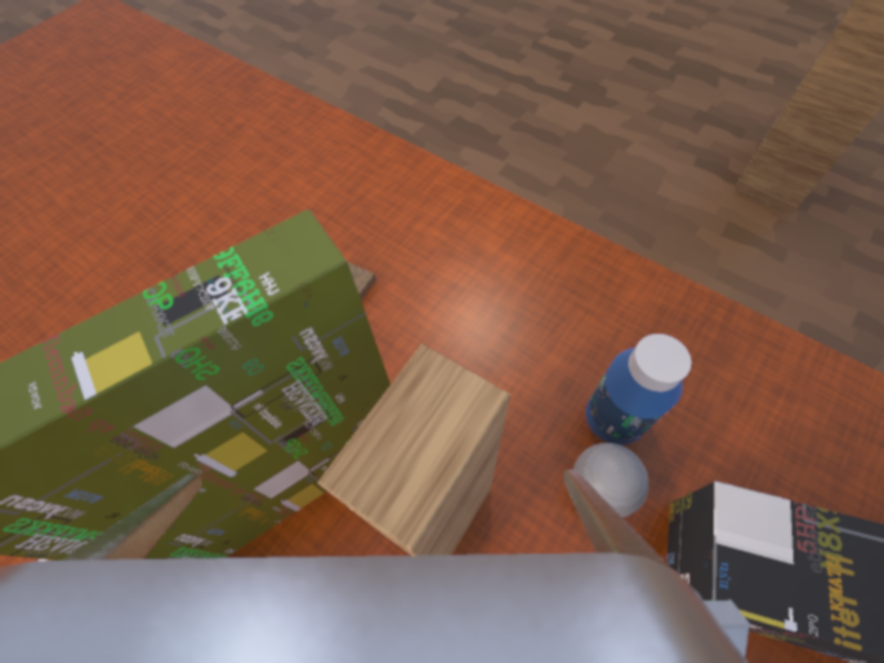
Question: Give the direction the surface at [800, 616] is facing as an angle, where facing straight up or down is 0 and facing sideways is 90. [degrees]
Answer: 0

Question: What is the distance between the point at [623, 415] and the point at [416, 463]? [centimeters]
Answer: 18.1

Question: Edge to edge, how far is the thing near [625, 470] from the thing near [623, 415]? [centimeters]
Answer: 0.9

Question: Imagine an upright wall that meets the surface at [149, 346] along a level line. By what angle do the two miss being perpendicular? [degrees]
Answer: 0

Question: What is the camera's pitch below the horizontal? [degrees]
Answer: 61

